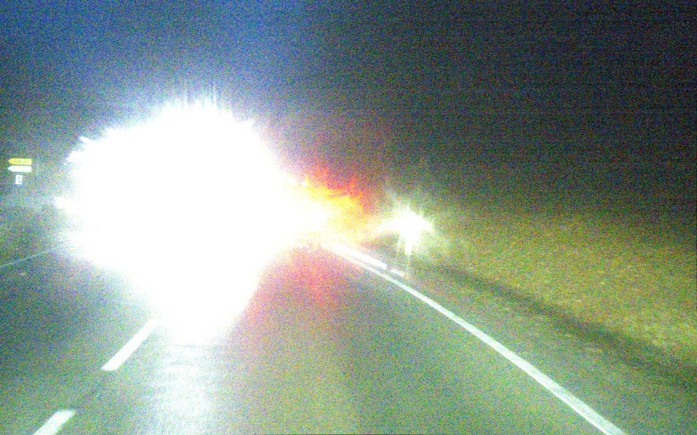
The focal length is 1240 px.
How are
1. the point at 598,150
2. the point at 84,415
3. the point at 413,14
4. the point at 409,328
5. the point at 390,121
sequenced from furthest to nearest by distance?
the point at 390,121, the point at 413,14, the point at 598,150, the point at 409,328, the point at 84,415

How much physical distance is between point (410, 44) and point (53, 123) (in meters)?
16.7

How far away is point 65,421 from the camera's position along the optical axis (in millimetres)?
8135

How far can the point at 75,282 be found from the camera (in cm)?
2016

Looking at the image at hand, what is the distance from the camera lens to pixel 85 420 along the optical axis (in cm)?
819

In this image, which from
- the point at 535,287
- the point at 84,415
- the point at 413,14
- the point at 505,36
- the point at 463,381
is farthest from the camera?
the point at 413,14

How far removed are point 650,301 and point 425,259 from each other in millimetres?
12386

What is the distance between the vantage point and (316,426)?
26.8ft

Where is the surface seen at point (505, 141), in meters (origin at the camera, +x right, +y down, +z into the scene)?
(4.63, -2.05, 36.04)

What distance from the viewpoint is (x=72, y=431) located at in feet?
25.8

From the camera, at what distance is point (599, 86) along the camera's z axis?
98.2 ft

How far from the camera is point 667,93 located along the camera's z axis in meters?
22.6

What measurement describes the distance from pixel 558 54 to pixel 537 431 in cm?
2482

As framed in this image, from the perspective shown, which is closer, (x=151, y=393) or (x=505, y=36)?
(x=151, y=393)

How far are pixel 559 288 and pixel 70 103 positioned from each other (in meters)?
39.2

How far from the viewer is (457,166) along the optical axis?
4077cm

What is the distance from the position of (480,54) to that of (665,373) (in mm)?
30004

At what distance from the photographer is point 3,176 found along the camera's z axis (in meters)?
53.3

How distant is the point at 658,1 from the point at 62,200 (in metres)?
40.9

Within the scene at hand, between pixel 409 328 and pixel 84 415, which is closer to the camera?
pixel 84 415

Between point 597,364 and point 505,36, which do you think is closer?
point 597,364

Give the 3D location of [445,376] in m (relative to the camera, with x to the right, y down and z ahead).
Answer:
(0.83, 1.37, 10.46)

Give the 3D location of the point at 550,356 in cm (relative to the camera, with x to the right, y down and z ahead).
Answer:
(191, 134, 1168)
